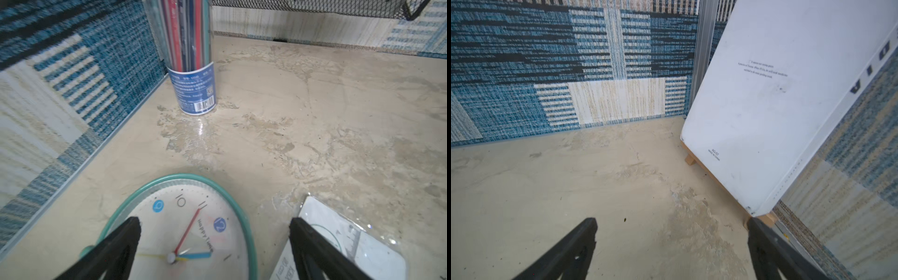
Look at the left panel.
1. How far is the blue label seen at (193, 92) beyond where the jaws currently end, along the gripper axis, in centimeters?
16.5 cm or so.
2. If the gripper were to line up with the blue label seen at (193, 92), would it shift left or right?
My answer: left.
